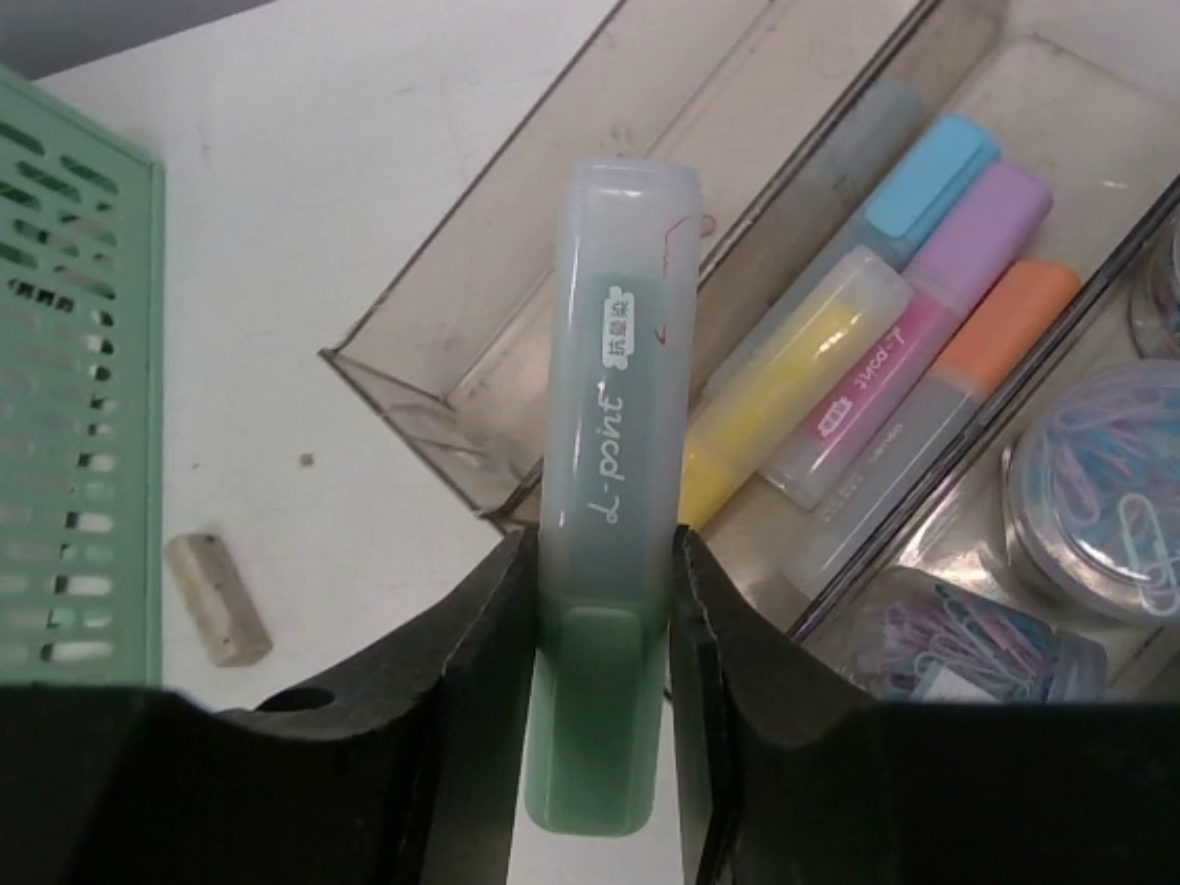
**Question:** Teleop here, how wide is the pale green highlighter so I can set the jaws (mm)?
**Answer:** 22 mm

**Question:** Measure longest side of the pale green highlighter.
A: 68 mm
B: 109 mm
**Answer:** B

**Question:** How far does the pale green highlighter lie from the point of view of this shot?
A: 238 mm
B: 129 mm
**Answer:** B

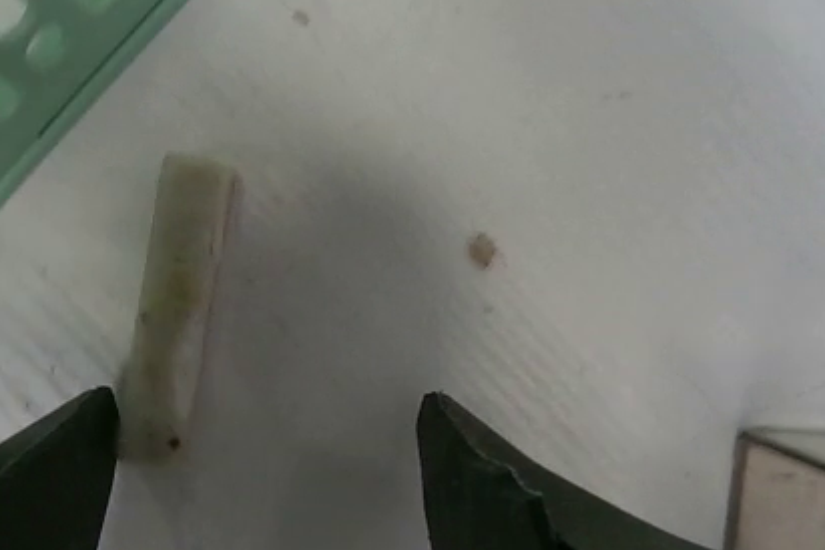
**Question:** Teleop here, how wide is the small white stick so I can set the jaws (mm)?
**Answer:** 13 mm

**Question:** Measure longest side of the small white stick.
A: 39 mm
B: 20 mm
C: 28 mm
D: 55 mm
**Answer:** D

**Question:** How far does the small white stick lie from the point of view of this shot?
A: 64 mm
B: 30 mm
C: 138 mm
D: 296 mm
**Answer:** C

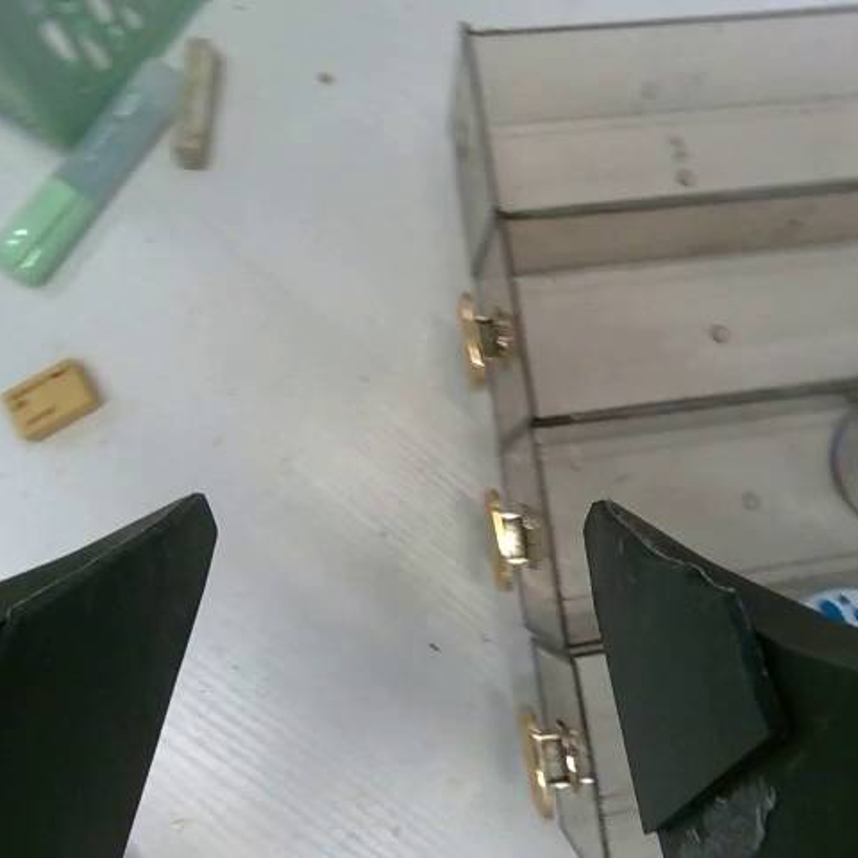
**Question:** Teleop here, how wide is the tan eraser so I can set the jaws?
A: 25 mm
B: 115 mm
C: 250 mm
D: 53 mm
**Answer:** A

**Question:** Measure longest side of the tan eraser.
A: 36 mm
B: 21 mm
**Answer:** A

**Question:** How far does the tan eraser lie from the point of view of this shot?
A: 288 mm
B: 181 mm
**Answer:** A

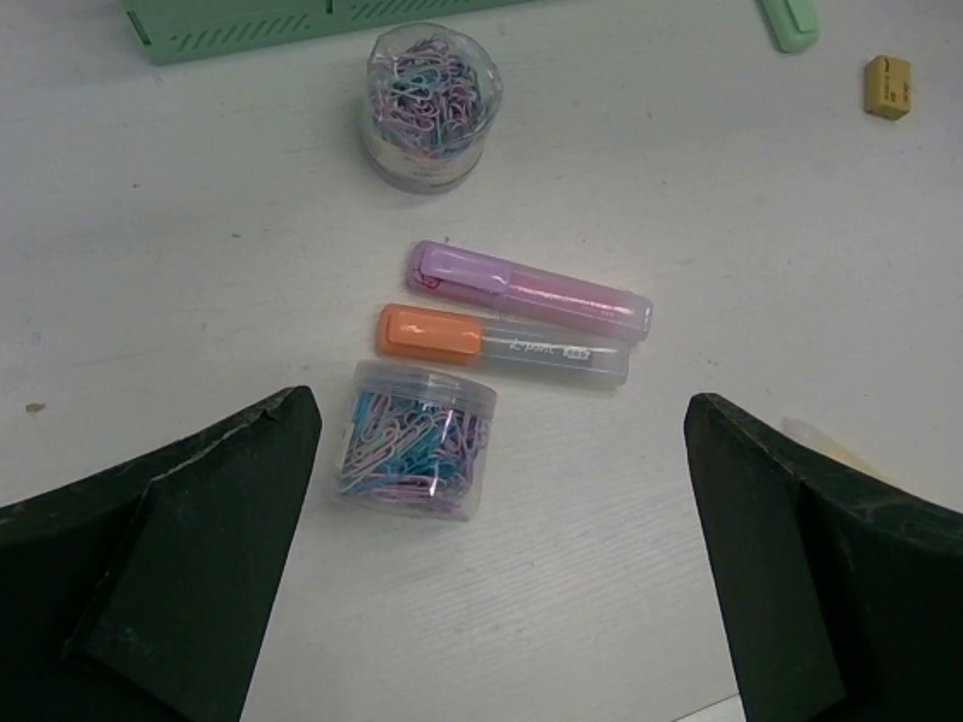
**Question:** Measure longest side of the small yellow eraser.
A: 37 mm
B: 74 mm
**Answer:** A

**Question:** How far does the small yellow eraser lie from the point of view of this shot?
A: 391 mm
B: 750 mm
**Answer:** A

